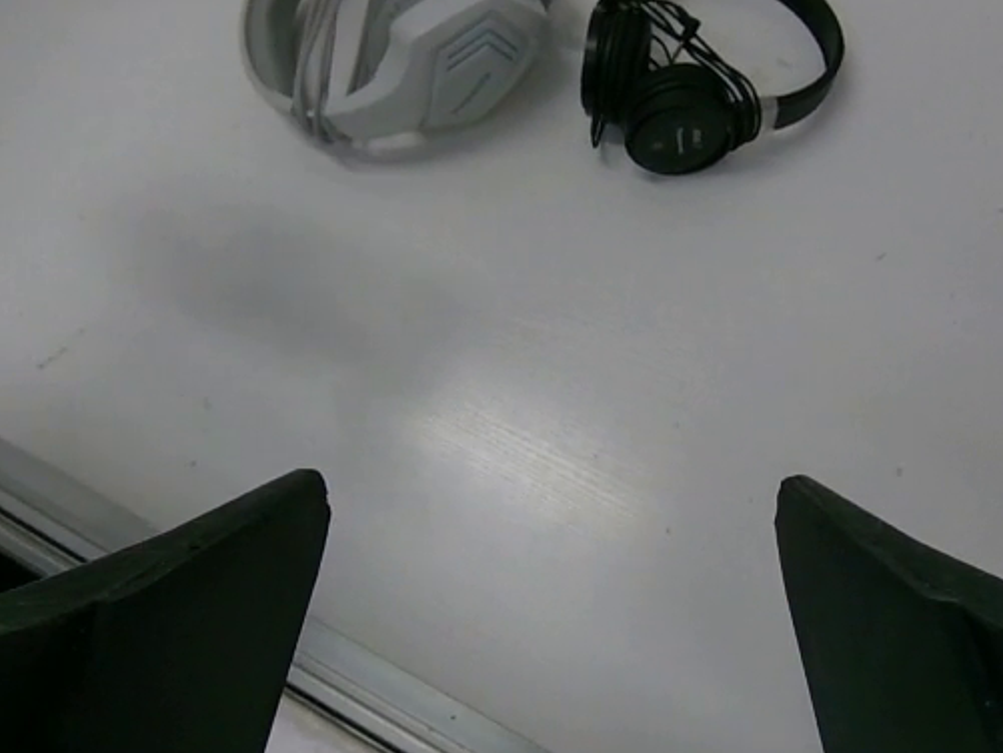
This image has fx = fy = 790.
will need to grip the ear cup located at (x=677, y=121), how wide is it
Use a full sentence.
The breadth of the ear cup located at (x=677, y=121) is about 2.6 inches.
